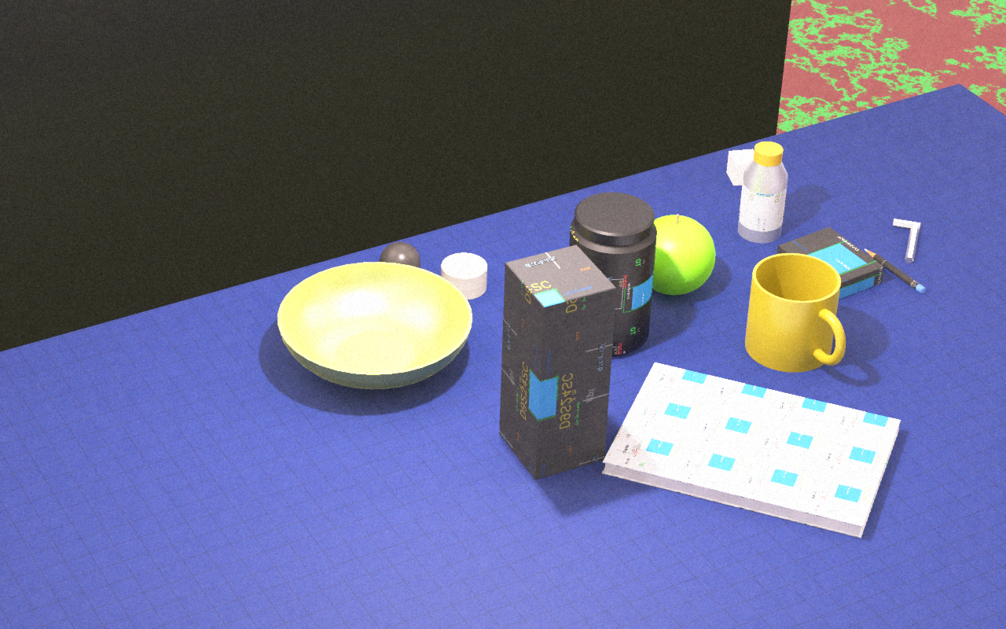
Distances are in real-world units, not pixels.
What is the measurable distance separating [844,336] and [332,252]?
858mm

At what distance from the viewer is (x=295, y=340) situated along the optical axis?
2.161 metres

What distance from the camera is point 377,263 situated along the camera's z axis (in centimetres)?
222.7

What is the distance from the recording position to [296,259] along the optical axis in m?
2.762

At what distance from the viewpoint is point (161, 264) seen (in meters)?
2.661

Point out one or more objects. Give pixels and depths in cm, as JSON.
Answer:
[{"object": "pen", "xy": [897, 272], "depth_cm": 231.6}, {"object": "cylinder", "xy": [466, 274], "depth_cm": 225.4}]

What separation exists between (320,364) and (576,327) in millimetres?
276

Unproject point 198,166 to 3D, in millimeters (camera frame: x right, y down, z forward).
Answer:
(-360, -175, 2612)

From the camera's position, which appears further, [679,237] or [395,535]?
[679,237]

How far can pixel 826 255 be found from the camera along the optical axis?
7.583ft

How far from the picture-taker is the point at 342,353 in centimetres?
217.6

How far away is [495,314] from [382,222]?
58.4 centimetres

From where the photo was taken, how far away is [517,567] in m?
1.933

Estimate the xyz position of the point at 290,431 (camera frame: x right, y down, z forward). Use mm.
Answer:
(-200, 110, 2080)

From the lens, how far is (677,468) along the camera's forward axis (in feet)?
6.655

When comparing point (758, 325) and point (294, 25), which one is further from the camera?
point (294, 25)

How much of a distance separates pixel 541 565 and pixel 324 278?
433 mm

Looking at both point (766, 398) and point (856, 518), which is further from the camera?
point (766, 398)
